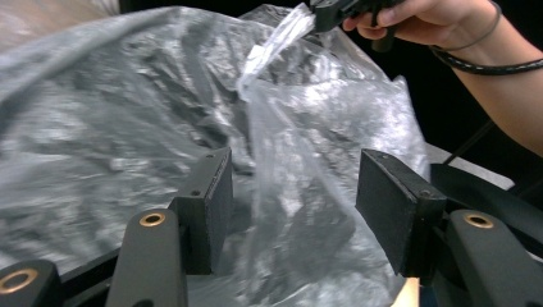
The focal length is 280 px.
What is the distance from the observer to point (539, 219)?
452 millimetres

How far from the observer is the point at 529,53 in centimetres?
33.3

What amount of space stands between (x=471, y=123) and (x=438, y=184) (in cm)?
41.9

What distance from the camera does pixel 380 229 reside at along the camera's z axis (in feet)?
0.289

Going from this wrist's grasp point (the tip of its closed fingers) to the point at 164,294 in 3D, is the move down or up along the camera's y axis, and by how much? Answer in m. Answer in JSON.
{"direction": "down", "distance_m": 0.016}

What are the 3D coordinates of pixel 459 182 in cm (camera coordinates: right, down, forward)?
(32.2, 4.9, 47.2)

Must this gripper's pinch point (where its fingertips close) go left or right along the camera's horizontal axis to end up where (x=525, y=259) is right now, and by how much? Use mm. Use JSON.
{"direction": "right", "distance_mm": 39}

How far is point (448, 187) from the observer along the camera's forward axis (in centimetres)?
46.0

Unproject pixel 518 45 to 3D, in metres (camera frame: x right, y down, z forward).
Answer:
(0.295, -0.129, 0.330)

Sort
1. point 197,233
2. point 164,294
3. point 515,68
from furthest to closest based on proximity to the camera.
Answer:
point 515,68, point 197,233, point 164,294

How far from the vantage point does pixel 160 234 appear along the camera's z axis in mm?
61

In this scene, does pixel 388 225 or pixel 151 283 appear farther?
pixel 388 225

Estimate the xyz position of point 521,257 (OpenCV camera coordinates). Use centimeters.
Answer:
(4.8, 2.0, 5.3)

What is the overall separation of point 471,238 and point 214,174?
0.213ft

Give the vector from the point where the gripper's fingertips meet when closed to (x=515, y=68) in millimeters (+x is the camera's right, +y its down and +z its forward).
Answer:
(287, -111, 221)

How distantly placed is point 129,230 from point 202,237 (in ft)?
0.059

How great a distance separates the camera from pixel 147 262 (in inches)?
2.08

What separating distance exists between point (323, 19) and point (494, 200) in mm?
442

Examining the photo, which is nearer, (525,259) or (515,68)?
(525,259)

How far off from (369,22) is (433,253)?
0.876 ft

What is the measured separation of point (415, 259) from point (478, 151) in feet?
2.906

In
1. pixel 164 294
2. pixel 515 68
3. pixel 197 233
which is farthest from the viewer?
pixel 515 68

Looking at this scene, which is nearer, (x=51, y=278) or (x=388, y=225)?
(x=51, y=278)

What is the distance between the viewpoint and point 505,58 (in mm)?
336

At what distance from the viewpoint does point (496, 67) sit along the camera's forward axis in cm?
34.1

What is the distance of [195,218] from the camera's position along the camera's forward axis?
71 millimetres

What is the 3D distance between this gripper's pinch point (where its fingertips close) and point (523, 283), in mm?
75
